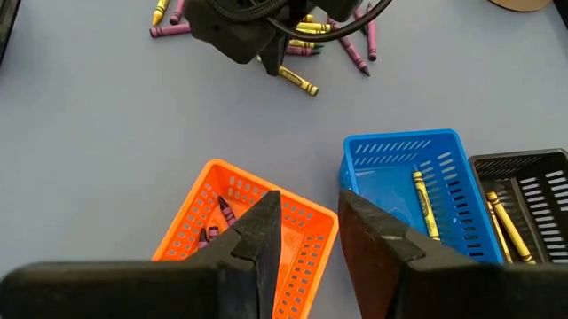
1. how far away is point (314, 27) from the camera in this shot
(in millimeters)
Roughly 348 mm.
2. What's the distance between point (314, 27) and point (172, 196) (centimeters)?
The distance is about 25.2 cm.
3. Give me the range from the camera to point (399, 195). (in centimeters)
29.8 cm.
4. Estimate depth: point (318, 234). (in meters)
Looks like 0.241 m.
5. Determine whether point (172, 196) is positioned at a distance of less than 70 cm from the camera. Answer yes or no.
yes
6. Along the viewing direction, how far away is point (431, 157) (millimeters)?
It's about 290 mm away.
